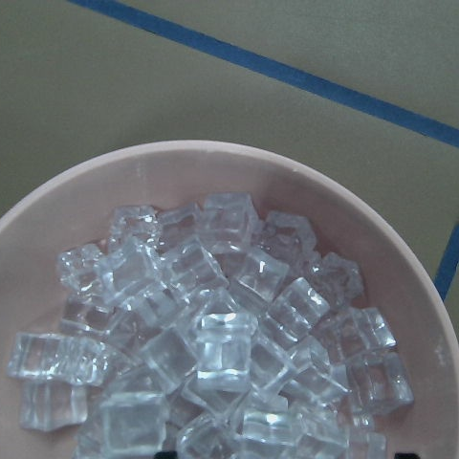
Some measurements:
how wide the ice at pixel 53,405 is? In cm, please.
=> About 2.9 cm across.
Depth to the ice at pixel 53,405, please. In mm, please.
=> The ice at pixel 53,405 sits about 206 mm away.
